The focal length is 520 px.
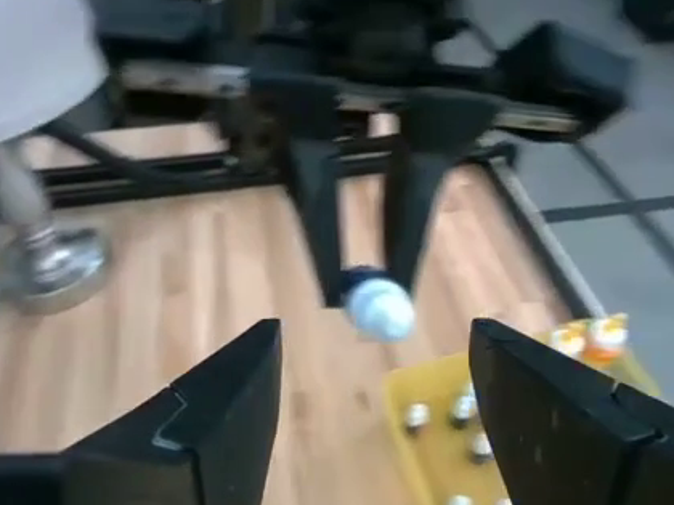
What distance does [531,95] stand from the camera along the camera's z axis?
0.194 metres

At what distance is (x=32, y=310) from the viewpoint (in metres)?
0.611

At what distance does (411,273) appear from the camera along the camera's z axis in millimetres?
175

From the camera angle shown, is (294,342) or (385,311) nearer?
(385,311)

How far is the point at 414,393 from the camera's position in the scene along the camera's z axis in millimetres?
533

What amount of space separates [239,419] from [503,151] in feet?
2.718

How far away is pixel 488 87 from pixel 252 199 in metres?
0.610

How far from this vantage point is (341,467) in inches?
19.84

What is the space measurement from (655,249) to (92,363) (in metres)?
2.033

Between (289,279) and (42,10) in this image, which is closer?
(42,10)

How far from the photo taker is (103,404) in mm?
542

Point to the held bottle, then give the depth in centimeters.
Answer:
(374,307), 14.7 centimeters

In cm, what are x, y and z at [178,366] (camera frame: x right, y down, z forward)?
(-17.5, 12.6, 57.6)

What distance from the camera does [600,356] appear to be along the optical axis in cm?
51.3

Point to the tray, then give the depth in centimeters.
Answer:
(442,451), 51.8 centimeters

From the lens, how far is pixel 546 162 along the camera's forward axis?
2.332m

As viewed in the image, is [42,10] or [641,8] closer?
[42,10]

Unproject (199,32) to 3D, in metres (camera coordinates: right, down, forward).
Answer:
(-0.042, -0.068, 0.160)

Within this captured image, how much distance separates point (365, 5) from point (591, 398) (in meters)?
0.145
